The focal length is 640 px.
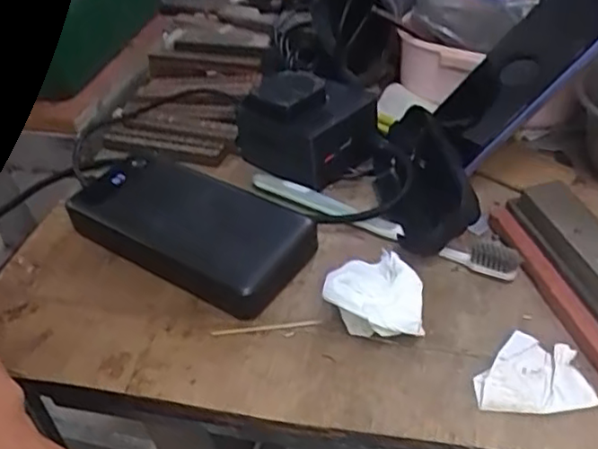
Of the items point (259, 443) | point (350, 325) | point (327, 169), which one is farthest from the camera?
point (327, 169)

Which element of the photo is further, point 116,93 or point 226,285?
point 116,93

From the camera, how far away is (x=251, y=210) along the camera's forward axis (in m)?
0.383

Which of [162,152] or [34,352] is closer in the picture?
[34,352]

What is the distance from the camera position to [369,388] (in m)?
0.316

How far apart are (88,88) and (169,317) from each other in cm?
37.0

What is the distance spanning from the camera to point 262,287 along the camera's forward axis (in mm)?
370

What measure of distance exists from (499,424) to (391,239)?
0.434 ft

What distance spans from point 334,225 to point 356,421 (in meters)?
0.139

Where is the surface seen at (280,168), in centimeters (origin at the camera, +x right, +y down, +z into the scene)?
(-1.3, -3.9, 44.5)

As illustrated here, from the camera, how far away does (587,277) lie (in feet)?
1.101

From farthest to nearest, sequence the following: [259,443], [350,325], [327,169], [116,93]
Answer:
[116,93] → [327,169] → [259,443] → [350,325]

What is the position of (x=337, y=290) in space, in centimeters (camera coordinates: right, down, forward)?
(2.0, 3.5, 33.4)

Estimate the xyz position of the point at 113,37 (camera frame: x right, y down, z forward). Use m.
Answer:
(-0.211, -0.213, 0.724)

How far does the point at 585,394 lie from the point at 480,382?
4.8 centimetres

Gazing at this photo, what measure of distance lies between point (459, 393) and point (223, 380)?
0.118 meters

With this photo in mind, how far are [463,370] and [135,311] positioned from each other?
18.4cm

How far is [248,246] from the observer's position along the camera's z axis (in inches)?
14.39

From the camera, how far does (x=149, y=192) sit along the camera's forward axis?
16.41 inches

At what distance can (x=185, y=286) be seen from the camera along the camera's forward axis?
37.6 centimetres

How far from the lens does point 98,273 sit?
0.395 m

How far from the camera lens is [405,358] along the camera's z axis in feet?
1.087
